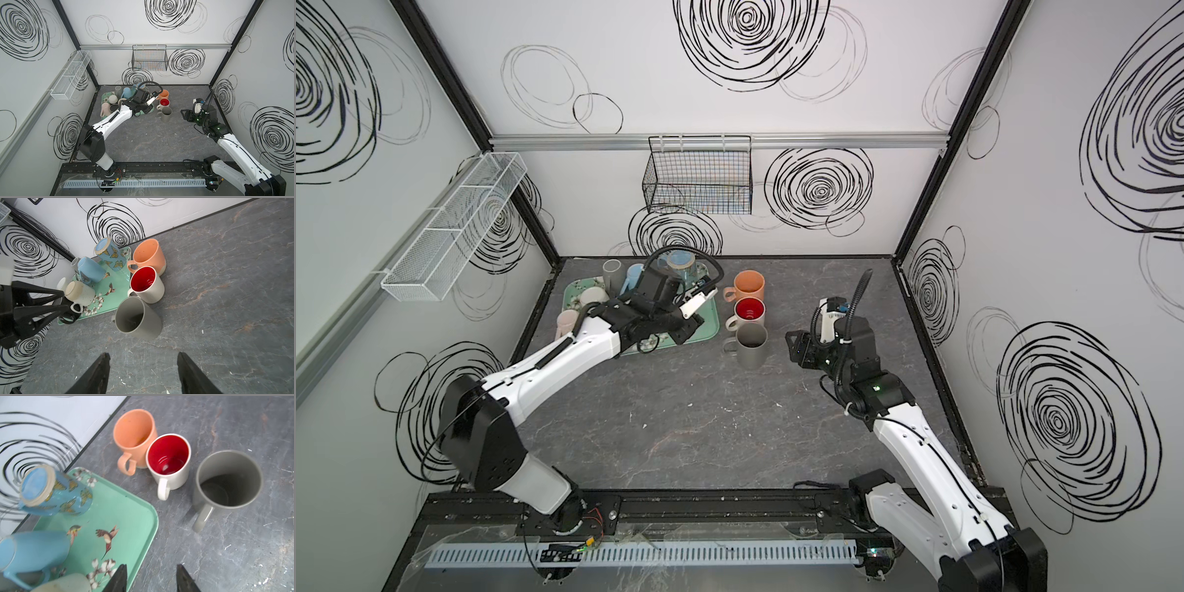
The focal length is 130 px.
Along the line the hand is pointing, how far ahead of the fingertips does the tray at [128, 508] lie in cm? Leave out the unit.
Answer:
20.7
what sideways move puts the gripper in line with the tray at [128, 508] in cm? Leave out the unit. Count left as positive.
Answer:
+5.3
